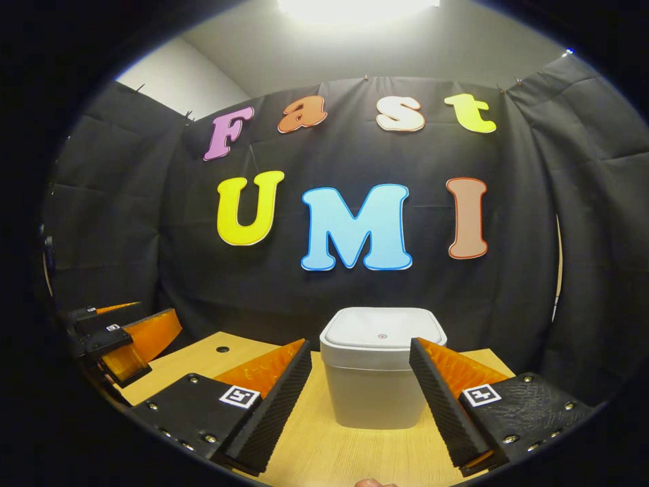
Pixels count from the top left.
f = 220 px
[request] How far is the surface at 257,166 to the bin at 380,379? Give it in millimetres. No need to be exact. Number only.
[reply] 837
[request] Estimate, in the real 3D scene, the distance from the surface at 361,391 to the surface at 326,149. Give it in millimetres. No need to be exact. Number only.
[reply] 774
[request] What's the distance from my viewpoint to the surface at 205,193? Give it in millimetres. No need to be exact. Number only.
[reply] 812
[request] What distance is the surface at 327,271 from the camera at? Give it in millimetres. No need to be exact. Number only.
[reply] 675
[request] I'm trying to figure out if the bin at 380,379 or the surface at 257,166 is closer to the camera. Which?
[reply] bin at 380,379
